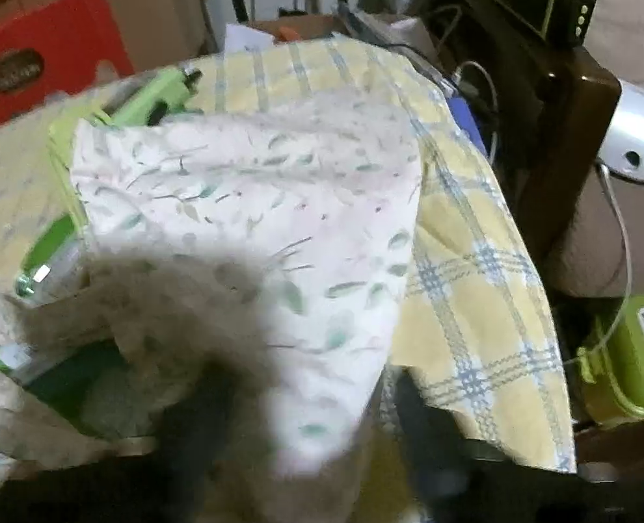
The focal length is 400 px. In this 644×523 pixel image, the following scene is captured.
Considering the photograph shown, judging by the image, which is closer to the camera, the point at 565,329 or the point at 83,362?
the point at 83,362

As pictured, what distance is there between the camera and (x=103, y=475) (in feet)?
0.200

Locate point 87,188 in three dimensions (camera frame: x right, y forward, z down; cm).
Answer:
(-8.4, 12.5, -2.7)

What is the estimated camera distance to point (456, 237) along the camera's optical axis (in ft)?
0.562

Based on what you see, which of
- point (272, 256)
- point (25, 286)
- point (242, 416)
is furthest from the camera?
point (25, 286)

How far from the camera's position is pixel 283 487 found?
0.103m

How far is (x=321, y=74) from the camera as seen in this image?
261 mm

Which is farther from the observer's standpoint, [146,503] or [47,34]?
[47,34]

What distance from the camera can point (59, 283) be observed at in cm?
15.5

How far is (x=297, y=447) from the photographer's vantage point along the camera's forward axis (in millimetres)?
109

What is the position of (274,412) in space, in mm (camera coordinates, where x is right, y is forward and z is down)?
(-14, 112, 45)

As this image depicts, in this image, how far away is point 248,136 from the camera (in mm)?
173

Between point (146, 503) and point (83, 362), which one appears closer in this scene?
point (146, 503)

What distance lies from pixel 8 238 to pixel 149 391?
17.0cm

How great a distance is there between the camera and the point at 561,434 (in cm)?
12.3

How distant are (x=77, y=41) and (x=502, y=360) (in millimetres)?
628

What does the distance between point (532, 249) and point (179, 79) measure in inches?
17.69

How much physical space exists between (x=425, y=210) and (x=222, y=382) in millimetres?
124

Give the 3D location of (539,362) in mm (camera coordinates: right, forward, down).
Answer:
(88, 140, 40)

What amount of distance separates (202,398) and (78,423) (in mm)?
73

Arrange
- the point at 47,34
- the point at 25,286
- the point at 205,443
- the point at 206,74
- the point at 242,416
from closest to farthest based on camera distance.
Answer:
1. the point at 205,443
2. the point at 242,416
3. the point at 25,286
4. the point at 206,74
5. the point at 47,34

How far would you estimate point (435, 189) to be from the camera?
187 millimetres

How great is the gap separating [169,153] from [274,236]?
0.210 ft
